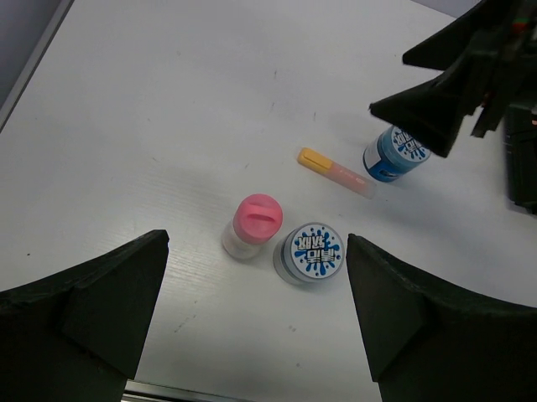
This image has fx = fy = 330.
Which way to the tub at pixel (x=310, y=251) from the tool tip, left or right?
Right

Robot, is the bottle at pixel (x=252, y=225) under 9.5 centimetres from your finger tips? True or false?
False

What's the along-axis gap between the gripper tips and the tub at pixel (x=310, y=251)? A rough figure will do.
4 inches

